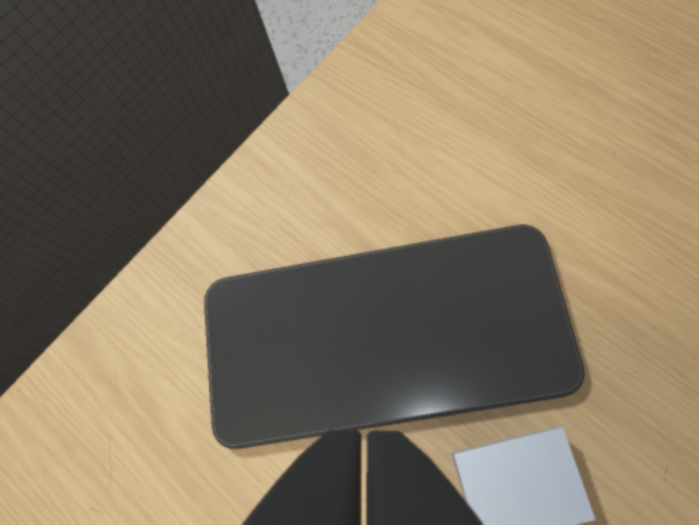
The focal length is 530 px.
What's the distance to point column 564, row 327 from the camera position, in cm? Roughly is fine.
roughly 22 cm

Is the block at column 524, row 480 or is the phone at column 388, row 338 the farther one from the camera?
the phone

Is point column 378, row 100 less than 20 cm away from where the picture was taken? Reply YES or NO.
NO

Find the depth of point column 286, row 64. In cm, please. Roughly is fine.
roughly 114 cm

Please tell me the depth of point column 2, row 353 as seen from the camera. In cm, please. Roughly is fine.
roughly 69 cm

